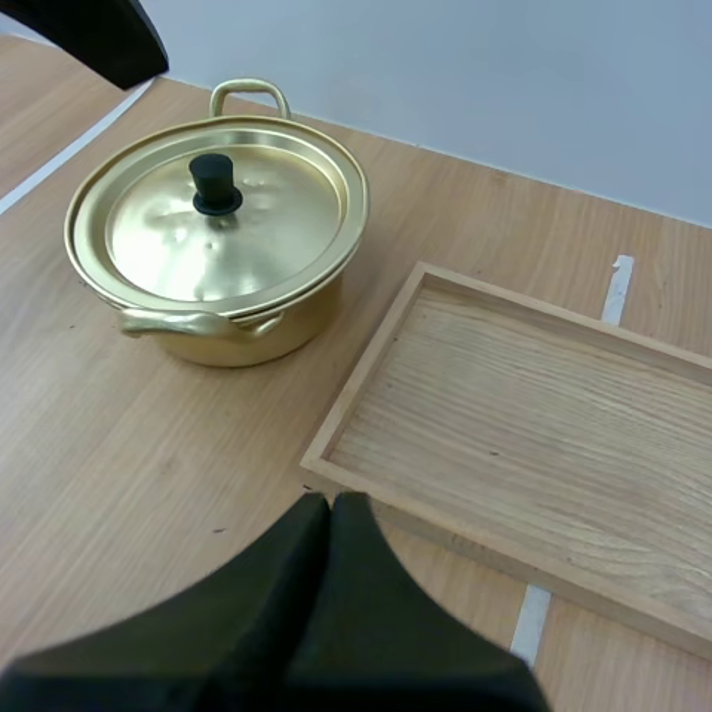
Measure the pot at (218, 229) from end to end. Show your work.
Physical size: about 16.6 cm
Endpoints: (155, 134), (308, 338)
Size in pixels = sqrt((308 - 155)^2 + (338 - 134)^2) = 255 px
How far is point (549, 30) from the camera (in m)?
0.375
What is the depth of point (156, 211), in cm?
32.3
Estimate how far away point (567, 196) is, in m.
0.454
